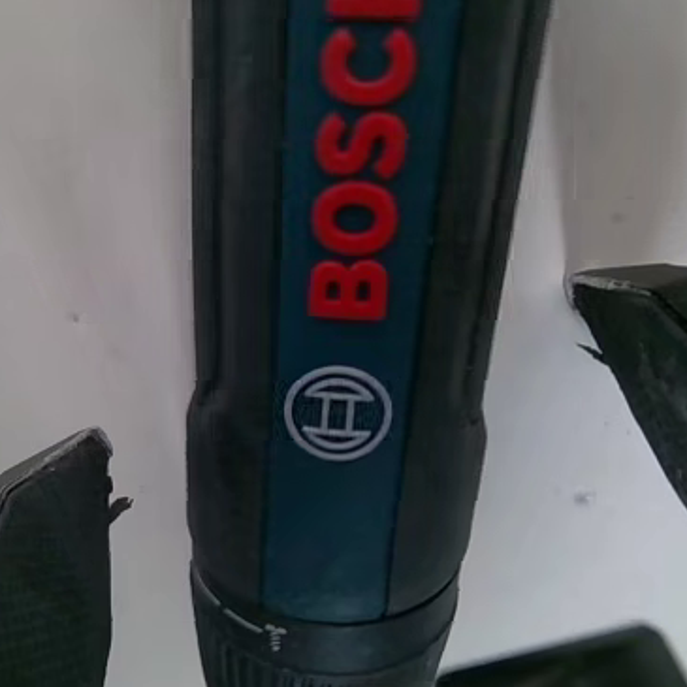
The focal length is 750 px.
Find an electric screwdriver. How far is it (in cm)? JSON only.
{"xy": [379, 255], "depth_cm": 7.0}
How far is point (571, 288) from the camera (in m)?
0.10
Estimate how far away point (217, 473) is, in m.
0.09
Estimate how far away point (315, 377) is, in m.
0.08
